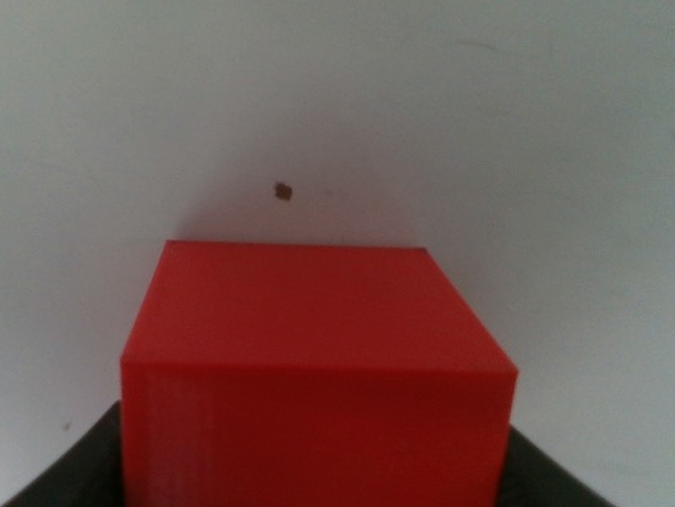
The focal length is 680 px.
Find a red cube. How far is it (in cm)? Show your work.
Location: (316, 396)
Endpoints: (122, 393), (513, 393)
Size in pixels = 513 − 122 = 391 px
Physical size ≈ 4.8 cm
Depth = focal length × physical size / size in pixels = 680 × 4.8 / 391 = 8.3 cm
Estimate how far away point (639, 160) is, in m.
0.126
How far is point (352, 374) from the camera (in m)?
0.080
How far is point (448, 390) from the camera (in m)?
0.083
